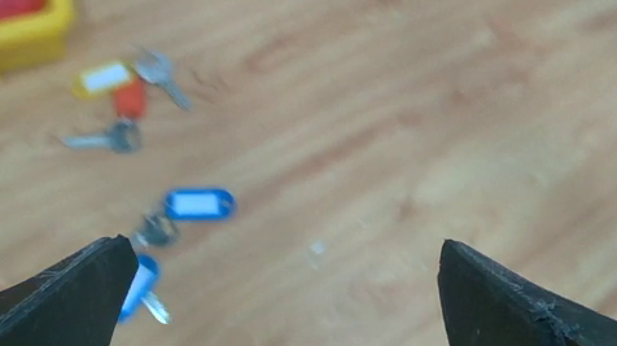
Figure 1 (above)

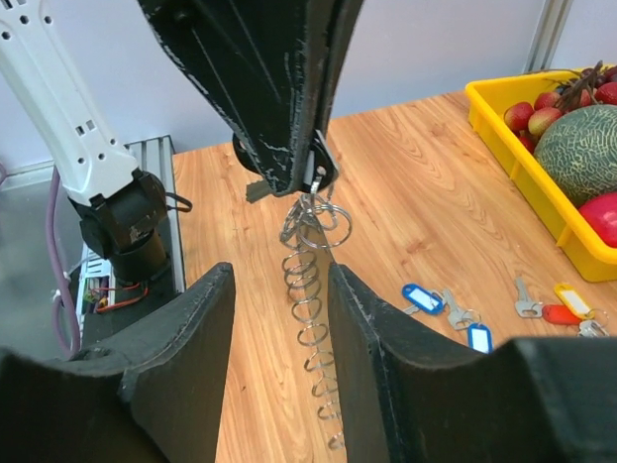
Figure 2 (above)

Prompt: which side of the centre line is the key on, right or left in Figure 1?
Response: Left

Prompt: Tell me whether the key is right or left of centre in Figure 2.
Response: Right

